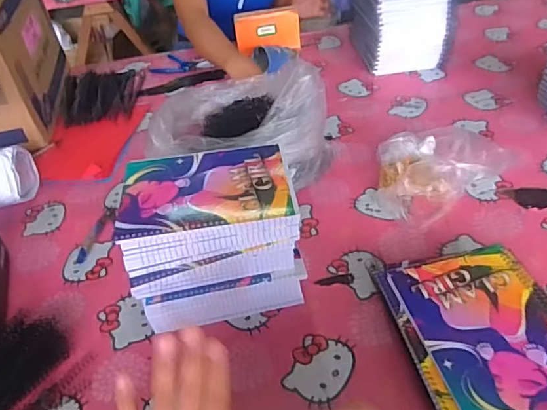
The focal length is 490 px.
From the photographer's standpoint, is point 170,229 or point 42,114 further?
point 42,114

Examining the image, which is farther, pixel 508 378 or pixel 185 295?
pixel 185 295

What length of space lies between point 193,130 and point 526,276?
54.5 cm

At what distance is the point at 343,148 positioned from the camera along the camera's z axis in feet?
2.97

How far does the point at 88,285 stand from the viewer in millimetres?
721

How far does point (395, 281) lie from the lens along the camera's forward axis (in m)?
0.60

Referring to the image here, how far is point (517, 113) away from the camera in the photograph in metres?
0.96

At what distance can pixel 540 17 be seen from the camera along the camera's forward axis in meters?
1.28

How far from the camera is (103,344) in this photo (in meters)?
0.64

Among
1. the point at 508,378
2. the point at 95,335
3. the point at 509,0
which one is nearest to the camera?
the point at 508,378

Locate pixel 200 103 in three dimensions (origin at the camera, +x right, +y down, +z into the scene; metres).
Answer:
(-0.135, -0.187, 0.888)

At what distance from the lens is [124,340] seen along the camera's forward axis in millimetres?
641

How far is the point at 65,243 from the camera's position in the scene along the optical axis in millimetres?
787

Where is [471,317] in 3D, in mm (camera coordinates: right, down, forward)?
(220, 125, 563)

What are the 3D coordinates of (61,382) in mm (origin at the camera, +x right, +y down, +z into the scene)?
(-256, 213, 599)

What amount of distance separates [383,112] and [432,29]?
0.803 ft

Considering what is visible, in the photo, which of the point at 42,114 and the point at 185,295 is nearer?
the point at 185,295

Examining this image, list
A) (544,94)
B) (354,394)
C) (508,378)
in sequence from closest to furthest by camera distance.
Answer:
(508,378), (354,394), (544,94)

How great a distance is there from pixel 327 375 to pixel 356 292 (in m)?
0.13

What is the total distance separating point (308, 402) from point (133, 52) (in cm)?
228.8

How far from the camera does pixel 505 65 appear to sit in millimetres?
1100

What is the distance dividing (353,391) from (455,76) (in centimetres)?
79.7

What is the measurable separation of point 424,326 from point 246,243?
21.8 centimetres
